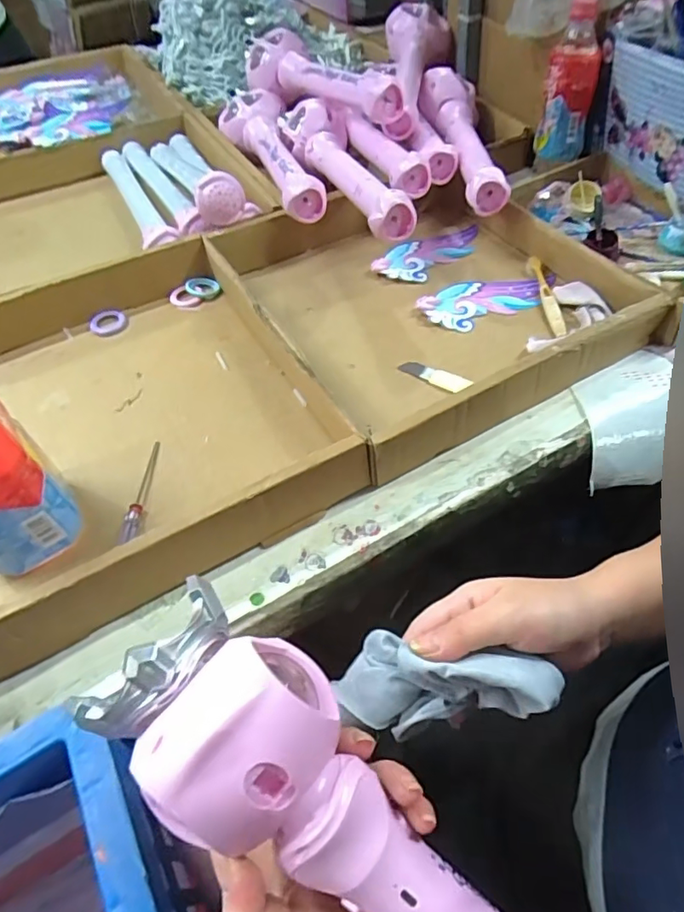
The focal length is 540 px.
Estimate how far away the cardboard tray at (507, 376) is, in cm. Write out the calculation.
Endpoints: (368, 453), (669, 296)
Actual size ≈ 36.9 cm
Size in pixels = √((669 - 368)² + (453 - 296)²) = 339 px
Distance = focal length × actual size / size in pixels = 540 × 36.9 / 339 = 58.8 cm
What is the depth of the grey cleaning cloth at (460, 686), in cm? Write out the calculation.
Endpoints: (343, 675), (553, 708)
Actual size ≈ 11.8 cm
Size in pixels = √((553 - 343)² + (708 - 675)²) = 213 px
Distance = focal length × actual size / size in pixels = 540 × 11.8 / 213 = 29.9 cm
